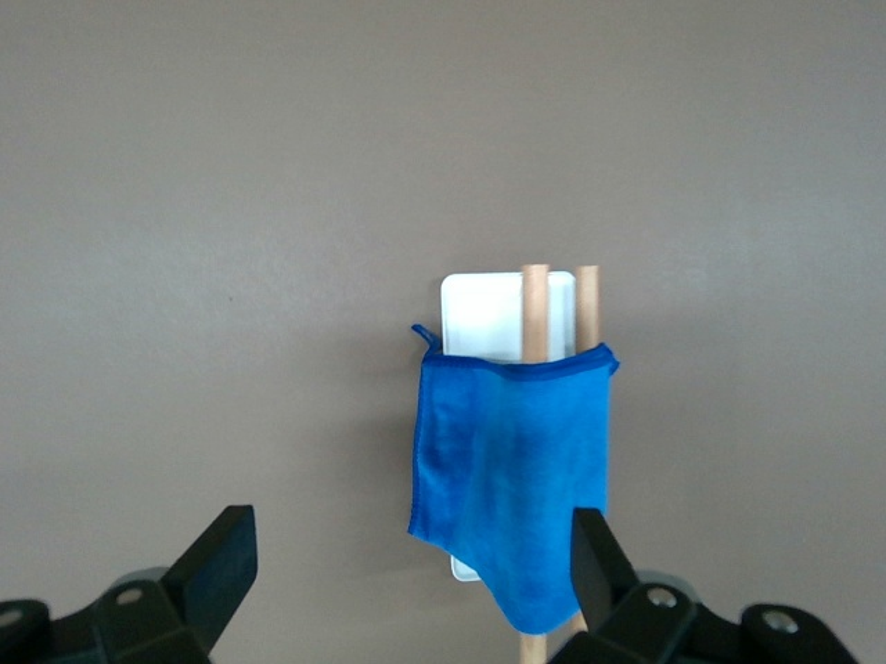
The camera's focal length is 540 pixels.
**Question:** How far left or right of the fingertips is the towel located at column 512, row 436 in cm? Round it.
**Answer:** 5 centimeters right

